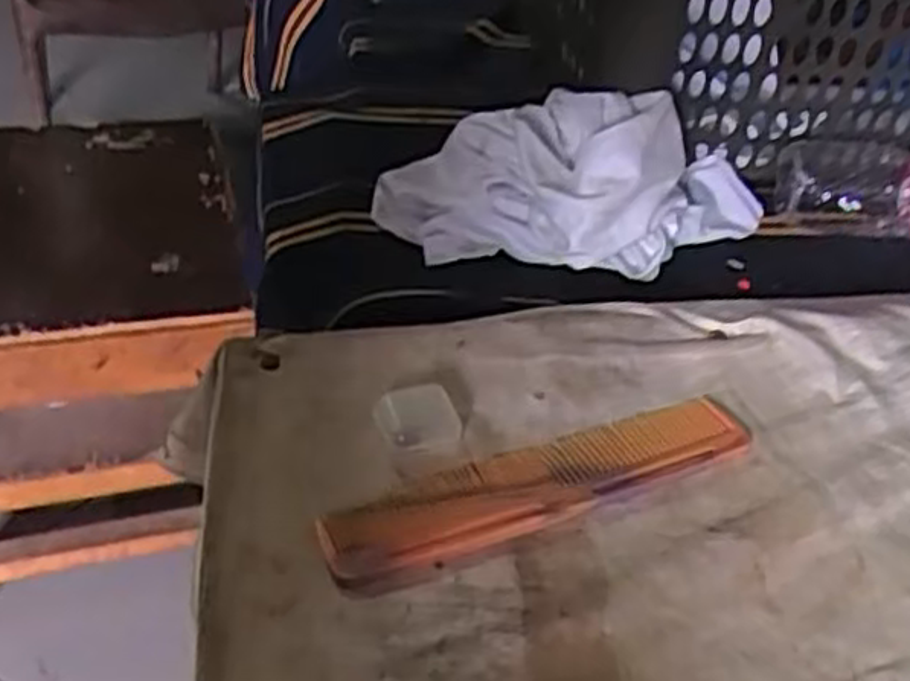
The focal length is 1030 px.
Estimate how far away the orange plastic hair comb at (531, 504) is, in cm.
45.5
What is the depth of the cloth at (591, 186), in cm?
66.1
